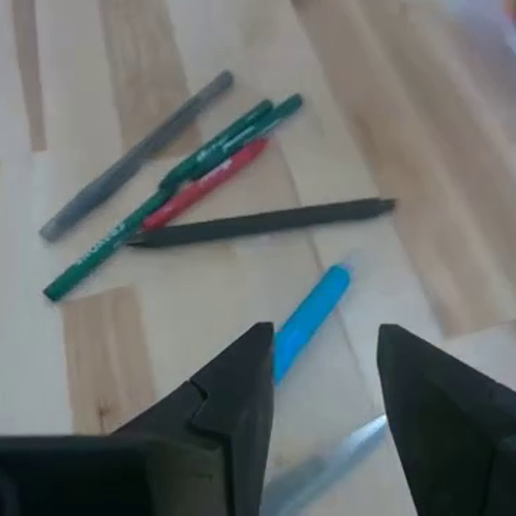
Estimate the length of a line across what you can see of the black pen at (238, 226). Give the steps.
Physical size ≈ 14.4 cm
Endpoints: (128, 242), (394, 204)
Size in pixels = sqrt((394 - 128)^2 + (242 - 204)^2) = 269 px
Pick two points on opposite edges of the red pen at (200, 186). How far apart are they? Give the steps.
Physical size ≈ 8.8 cm
Endpoints: (142, 228), (266, 140)
Size in pixels = sqrt((266 - 142)^2 + (228 - 140)^2) = 152 px
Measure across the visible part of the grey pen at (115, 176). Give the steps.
Physical size ≈ 15.0 cm
Endpoints: (44, 237), (232, 78)
Size in pixels = sqrt((232 - 44)^2 + (237 - 78)^2) = 246 px
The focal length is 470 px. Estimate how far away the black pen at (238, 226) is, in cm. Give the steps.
Depth = focal length * physical size / size in pixels = 470 * 14.4 / 269 = 25.2 cm
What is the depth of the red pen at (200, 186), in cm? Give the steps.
Depth = focal length * physical size / size in pixels = 470 * 8.8 / 152 = 27.2 cm
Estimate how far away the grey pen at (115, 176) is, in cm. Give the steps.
Depth = focal length * physical size / size in pixels = 470 * 15.0 / 246 = 28.7 cm
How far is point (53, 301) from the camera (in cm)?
23.2
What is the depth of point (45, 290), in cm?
23.0
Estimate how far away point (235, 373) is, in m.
0.078
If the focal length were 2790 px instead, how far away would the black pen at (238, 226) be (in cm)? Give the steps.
Depth = focal length * physical size / size in pixels = 2790 * 14.4 / 269 = 149.4 cm
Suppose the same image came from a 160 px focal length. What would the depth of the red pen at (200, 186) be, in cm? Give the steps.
Depth = focal length * physical size / size in pixels = 160 * 8.8 / 152 = 9.3 cm
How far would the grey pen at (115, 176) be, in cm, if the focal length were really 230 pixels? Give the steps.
Depth = focal length * physical size / size in pixels = 230 * 15.0 / 246 = 14.0 cm
